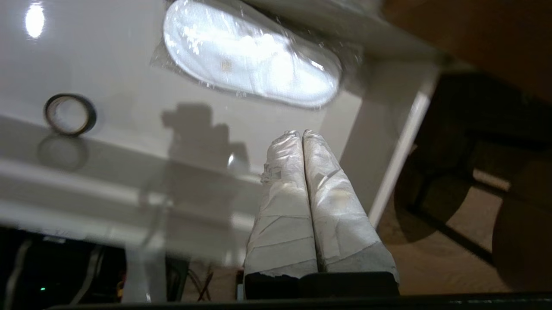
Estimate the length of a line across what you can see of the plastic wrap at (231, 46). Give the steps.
Physical size ≈ 27.4 cm
Endpoints: (164, 21), (339, 88)
Size in the image = sqrt((339 - 164)^2 + (88 - 21)^2) = 187 px
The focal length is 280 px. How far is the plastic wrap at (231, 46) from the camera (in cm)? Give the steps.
Depth = focal length * physical size / size in the image = 280 * 27.4 / 187 = 41.0 cm
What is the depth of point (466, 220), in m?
1.12
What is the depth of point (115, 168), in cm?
37.0
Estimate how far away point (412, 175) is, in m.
1.01
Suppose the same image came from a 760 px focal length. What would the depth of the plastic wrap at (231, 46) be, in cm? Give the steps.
Depth = focal length * physical size / size in the image = 760 * 27.4 / 187 = 111.4 cm
